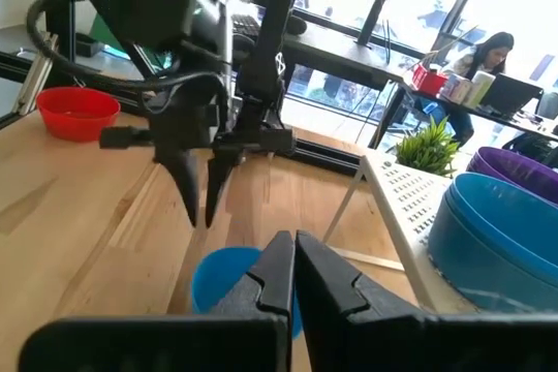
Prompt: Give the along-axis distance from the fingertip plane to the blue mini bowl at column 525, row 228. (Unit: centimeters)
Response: 15.4

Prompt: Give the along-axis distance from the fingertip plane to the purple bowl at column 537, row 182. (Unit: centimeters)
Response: 23.7

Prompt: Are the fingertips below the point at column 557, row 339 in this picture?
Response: no

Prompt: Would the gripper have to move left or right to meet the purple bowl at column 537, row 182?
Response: right

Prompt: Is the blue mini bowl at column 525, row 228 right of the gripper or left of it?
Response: right

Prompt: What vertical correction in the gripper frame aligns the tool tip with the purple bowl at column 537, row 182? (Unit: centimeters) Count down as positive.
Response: 6.2

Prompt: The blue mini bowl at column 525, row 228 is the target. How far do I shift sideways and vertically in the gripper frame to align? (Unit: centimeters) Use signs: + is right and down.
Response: 20.9, 7.4

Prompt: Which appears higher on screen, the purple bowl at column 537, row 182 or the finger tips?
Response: the purple bowl at column 537, row 182

